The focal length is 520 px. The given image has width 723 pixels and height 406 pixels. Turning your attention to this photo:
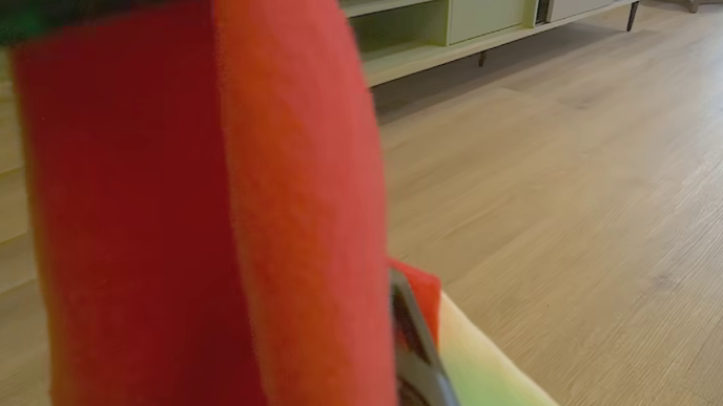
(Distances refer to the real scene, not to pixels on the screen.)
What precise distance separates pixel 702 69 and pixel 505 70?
2.486ft

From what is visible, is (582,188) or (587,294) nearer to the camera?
(587,294)

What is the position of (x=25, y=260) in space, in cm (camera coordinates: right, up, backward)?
(-62.6, -10.9, -97.6)

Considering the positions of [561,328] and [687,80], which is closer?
[561,328]

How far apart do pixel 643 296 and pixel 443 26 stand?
3.215ft

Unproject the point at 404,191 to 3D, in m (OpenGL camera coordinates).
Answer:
(0.099, 0.024, -1.209)

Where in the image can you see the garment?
(166,244)

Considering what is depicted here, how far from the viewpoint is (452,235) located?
1051 millimetres

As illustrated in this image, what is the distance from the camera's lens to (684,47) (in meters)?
2.255

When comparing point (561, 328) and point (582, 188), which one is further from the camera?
point (582, 188)

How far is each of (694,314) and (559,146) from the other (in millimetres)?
648

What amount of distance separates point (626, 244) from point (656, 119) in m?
0.749

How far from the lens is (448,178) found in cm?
126.2

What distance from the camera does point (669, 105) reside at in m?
1.666

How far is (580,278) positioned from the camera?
3.051ft

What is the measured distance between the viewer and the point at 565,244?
40.08 inches

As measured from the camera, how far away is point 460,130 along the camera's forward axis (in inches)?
59.18

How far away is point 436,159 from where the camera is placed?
4.418ft
